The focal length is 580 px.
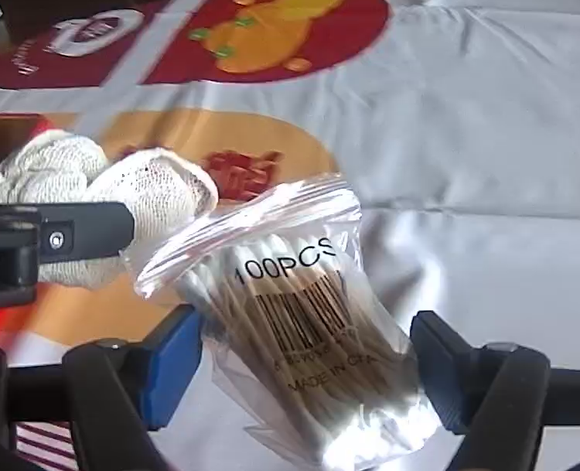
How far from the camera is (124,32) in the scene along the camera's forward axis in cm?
57.1

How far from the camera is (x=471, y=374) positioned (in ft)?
0.320

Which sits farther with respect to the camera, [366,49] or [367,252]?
[366,49]

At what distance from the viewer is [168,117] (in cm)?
44.9

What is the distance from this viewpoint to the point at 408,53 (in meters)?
0.465

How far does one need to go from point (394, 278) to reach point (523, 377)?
0.224m

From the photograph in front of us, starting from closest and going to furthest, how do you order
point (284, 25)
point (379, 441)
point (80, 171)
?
point (379, 441), point (80, 171), point (284, 25)

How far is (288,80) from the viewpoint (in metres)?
0.462

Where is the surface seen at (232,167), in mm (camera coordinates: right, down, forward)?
(-40, -47, 397)

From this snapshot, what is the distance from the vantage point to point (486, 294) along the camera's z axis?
11.39 inches

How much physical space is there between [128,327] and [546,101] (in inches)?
13.08

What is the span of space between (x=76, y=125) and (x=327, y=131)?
0.219 metres

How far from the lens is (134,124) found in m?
0.450

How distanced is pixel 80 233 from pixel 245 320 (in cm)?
5.9

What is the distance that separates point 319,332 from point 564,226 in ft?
0.765

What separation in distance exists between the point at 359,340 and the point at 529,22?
452 mm

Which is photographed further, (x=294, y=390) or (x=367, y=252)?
(x=367, y=252)

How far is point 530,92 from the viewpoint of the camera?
1.337 feet

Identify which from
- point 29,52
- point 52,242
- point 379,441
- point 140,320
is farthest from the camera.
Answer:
point 29,52

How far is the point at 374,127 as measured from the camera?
0.403 m

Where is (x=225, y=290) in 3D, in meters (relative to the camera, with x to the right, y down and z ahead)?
(-0.016, 0.014, 0.143)

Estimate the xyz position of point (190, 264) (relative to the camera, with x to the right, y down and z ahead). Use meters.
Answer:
(-0.026, 0.008, 0.149)
